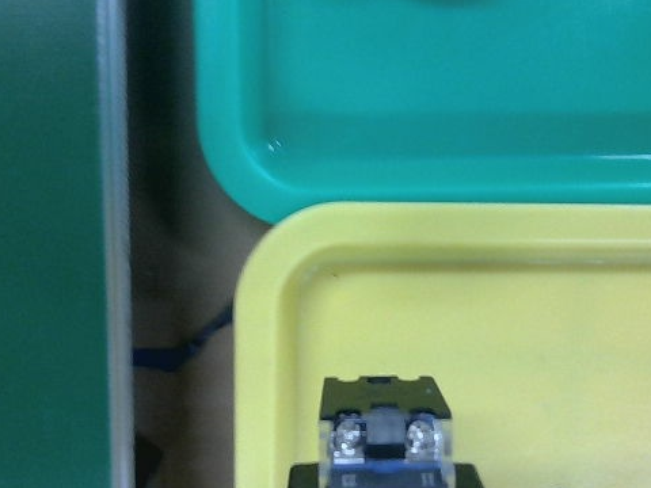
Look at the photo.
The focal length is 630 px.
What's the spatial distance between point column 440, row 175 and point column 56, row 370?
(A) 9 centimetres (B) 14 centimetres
(B) 14 centimetres
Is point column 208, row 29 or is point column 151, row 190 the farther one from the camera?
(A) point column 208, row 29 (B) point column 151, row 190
(B) point column 151, row 190
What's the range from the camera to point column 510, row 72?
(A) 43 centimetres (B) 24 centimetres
(B) 24 centimetres
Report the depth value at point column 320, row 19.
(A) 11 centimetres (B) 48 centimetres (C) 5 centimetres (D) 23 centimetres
(D) 23 centimetres
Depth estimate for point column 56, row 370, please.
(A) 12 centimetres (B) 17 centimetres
(B) 17 centimetres
